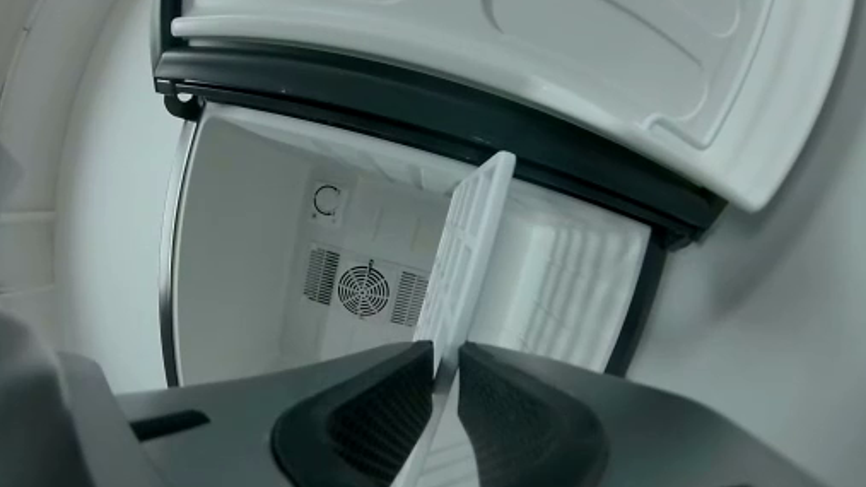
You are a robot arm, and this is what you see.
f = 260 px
1. How wide must the gripper open to fit around the round fan grille, in centimetres? A rough figure will do. Tell me briefly.
Around 8 centimeters, I'd say.
2. How far does the round fan grille lie from the point of view of this shot, in centimetres? A rough figure will do. Tell me briefly.
Depth: 40 centimeters.
